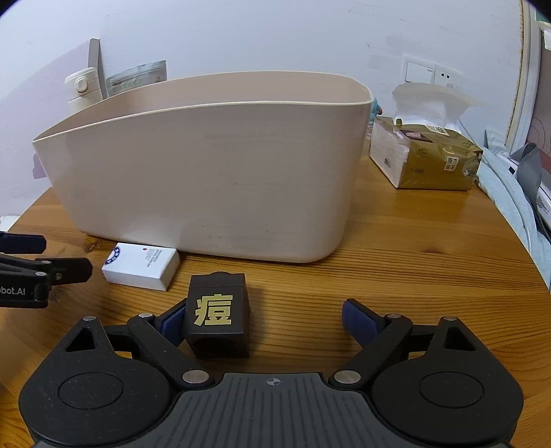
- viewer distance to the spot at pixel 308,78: 25.2 centimetres
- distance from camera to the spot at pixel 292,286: 18.1 centimetres
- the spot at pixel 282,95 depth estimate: 27.1 centimetres
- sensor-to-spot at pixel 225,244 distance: 17.9 centimetres
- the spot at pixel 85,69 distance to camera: 26.6 centimetres
